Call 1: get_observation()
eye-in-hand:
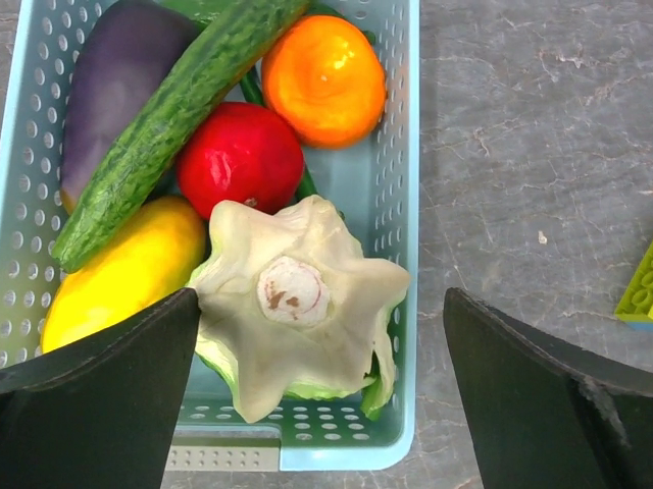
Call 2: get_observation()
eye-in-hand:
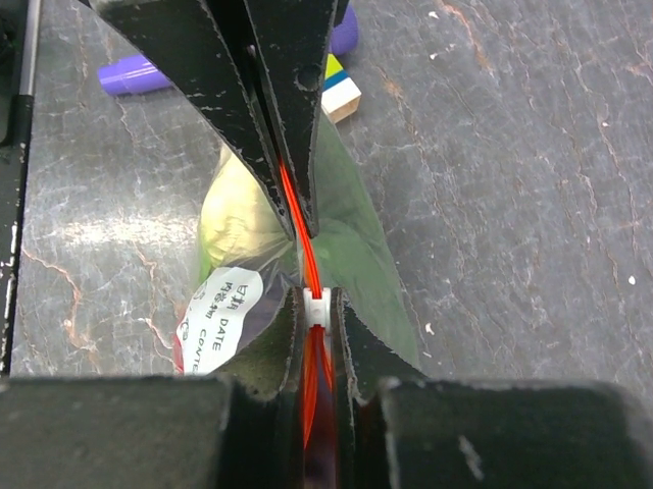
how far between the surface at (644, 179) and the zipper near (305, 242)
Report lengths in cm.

about 43 cm

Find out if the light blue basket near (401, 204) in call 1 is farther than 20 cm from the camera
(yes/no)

yes

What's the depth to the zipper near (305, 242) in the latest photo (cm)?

about 15 cm

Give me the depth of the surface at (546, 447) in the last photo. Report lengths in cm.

about 3 cm

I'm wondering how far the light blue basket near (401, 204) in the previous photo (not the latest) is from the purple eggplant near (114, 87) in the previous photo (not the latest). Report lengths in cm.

about 17 cm

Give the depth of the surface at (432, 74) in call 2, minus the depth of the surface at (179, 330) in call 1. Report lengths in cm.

31 cm

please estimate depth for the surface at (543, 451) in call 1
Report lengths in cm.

about 8 cm

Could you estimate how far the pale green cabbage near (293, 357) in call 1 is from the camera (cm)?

about 14 cm

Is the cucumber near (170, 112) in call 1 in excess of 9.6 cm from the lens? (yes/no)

yes

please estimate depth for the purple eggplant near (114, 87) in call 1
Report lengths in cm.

about 24 cm

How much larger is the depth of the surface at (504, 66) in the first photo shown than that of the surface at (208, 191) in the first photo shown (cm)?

about 10 cm

